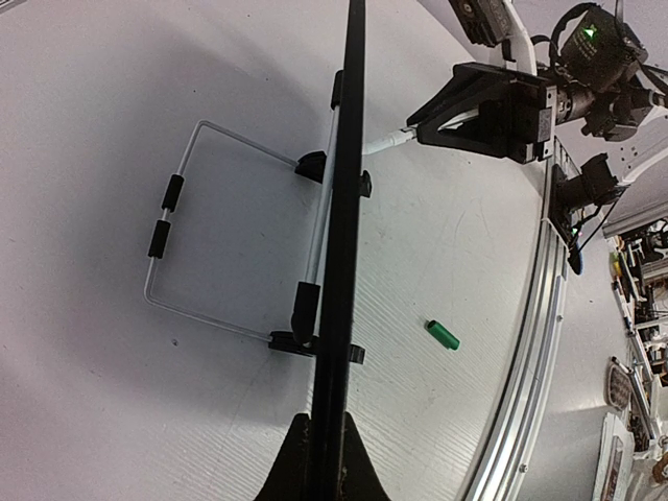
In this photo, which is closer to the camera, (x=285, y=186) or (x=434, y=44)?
(x=285, y=186)

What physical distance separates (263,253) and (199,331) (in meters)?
0.08

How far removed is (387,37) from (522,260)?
403mm

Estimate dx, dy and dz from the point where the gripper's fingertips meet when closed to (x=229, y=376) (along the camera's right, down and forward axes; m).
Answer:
(-0.068, 0.042, 0.141)

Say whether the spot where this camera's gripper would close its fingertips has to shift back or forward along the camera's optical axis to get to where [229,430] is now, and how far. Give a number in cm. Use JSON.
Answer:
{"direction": "forward", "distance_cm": 12.8}

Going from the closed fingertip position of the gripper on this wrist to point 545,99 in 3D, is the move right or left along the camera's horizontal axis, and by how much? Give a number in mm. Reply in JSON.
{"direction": "right", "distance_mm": 158}

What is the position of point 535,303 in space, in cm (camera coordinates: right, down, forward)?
(30.7, 8.6, 45.0)

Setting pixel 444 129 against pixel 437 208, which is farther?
pixel 437 208

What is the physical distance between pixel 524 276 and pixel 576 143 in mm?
473

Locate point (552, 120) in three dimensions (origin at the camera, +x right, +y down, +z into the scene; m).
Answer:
(0.171, -0.093, 0.218)

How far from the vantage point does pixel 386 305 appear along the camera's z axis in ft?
1.06

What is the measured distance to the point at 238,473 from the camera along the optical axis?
21.3 cm

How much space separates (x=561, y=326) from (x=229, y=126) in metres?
0.54

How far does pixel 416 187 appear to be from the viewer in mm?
398

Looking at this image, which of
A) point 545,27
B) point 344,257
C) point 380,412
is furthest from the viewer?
point 545,27

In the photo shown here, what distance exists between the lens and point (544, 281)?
18.90 inches

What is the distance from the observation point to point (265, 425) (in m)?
0.23

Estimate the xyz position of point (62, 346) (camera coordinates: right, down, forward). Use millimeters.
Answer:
(-173, 67, 183)

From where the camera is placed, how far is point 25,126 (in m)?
0.20

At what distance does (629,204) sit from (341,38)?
820 millimetres

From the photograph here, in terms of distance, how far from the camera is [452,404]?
32.7cm

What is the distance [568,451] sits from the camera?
1.324 ft

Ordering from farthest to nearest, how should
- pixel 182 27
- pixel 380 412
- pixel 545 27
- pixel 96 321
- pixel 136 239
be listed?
pixel 545 27 > pixel 182 27 > pixel 380 412 > pixel 136 239 > pixel 96 321

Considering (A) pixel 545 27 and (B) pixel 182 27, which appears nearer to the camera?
(B) pixel 182 27

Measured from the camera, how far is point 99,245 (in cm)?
21.5

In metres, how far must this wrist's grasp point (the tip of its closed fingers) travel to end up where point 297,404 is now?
0.17
